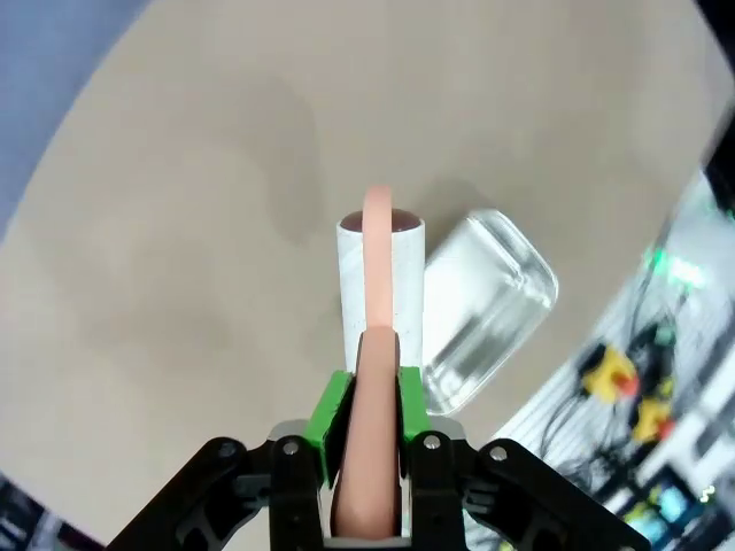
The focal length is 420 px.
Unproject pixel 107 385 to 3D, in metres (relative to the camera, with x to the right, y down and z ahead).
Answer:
(-0.281, 0.112, 0.382)

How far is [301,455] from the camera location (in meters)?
0.10

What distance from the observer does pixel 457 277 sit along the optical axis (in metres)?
0.37

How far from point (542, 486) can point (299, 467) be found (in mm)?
60

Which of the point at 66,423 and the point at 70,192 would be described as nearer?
the point at 70,192

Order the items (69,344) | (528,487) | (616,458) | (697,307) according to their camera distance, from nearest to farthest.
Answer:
1. (528,487)
2. (69,344)
3. (697,307)
4. (616,458)

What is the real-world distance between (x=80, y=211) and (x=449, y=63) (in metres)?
0.38

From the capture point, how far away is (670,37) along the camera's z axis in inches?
14.87

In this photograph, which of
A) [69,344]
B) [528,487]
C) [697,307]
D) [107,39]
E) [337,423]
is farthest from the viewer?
[107,39]

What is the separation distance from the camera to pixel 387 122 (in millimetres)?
362

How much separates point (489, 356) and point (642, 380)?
55.3 centimetres

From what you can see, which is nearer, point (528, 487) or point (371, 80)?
point (528, 487)

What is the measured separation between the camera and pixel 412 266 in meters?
0.19

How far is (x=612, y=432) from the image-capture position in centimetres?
74.6

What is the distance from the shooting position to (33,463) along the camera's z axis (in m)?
0.39

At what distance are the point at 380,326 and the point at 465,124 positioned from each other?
11.13 inches

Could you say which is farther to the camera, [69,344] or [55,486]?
[55,486]

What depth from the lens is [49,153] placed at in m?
0.31

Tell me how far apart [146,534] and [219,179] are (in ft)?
1.07

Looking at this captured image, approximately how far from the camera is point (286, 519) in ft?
0.27

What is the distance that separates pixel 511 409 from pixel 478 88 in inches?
14.60

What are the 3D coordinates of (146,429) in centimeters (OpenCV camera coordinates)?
(-24.8, 16.7, 40.5)

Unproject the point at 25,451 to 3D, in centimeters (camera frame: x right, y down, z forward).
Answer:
(-45.2, 22.6, 38.4)
